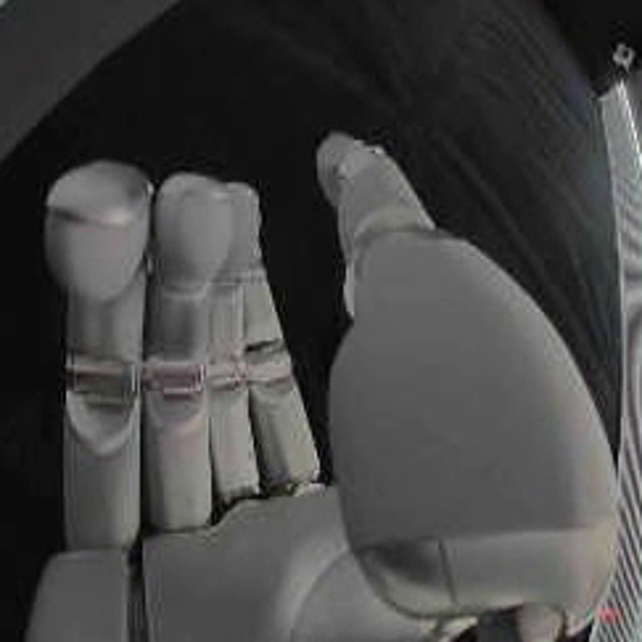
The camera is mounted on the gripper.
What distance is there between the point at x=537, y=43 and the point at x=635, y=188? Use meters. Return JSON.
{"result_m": 1.056}

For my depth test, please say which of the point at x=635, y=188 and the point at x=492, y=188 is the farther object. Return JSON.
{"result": "point at x=635, y=188"}

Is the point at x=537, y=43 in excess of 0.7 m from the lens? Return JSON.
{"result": true}

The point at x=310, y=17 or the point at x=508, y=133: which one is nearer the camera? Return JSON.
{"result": "point at x=310, y=17"}

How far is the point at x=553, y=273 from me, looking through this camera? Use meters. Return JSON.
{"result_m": 1.142}

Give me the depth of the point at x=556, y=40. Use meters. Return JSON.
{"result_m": 1.805}

